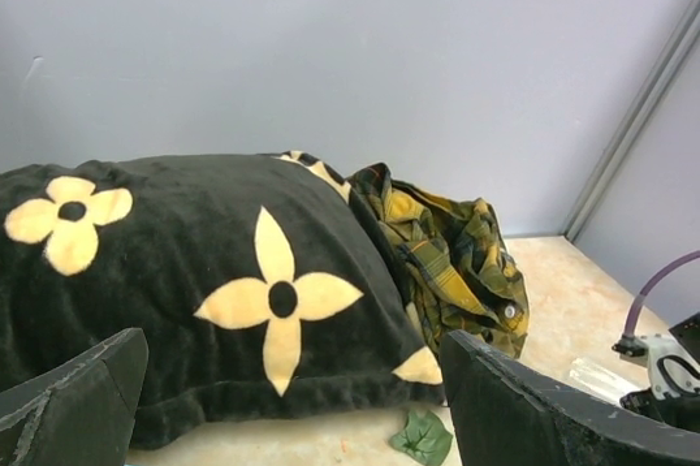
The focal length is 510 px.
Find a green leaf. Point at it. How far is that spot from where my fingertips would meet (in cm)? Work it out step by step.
Where the fingertips would meet: pixel (293, 343), depth ≈ 14.9 cm
Green leaf: pixel (423, 439), depth ≈ 55.1 cm
Forward = object depth - fingertip depth = 55.1 - 14.9 = 40.2 cm
Right of the fingertips ≈ 14.4 cm
Down from the fingertips ≈ 15.6 cm
Straight-line distance = sqrt(forward^2 + right^2 + down^2) = sqrt(40.2^2 + 14.4^2 + 15.6^2) = 45.5 cm
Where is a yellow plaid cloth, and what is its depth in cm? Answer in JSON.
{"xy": [467, 283], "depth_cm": 53.1}
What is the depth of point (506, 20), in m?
0.708
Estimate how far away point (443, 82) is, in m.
0.741
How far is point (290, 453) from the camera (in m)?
0.517
